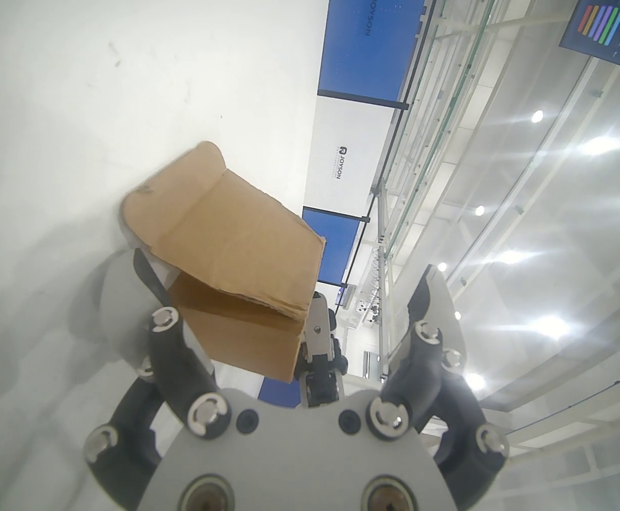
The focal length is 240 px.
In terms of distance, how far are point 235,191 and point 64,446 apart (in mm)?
139

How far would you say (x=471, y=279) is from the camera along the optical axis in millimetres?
4913

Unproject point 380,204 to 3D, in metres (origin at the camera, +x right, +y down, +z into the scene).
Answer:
(1.837, -1.327, 6.317)

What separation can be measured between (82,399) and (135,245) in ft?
0.217

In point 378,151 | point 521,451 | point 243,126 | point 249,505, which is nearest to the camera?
point 249,505

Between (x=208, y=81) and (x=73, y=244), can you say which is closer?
(x=73, y=244)

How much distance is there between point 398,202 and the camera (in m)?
6.100

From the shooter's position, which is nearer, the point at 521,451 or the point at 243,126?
the point at 243,126

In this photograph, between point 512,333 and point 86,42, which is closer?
point 86,42

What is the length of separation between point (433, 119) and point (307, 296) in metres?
6.264

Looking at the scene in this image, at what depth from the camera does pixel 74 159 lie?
0.068 metres

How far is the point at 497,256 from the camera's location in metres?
4.659

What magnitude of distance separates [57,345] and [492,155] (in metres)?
6.157

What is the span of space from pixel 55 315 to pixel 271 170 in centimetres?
24.3

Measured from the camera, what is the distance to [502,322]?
455.2 centimetres

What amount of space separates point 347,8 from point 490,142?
4043mm

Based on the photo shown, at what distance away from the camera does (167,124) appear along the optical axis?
0.104 meters

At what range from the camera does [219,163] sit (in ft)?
0.467

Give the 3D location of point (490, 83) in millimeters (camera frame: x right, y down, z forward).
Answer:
(3422, -3261, 4379)

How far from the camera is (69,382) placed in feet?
0.268

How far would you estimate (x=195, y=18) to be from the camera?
0.335ft

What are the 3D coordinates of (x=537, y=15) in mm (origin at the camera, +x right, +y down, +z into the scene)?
(3658, -3839, 3340)

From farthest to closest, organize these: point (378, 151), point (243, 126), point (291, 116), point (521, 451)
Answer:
point (521, 451) → point (378, 151) → point (291, 116) → point (243, 126)
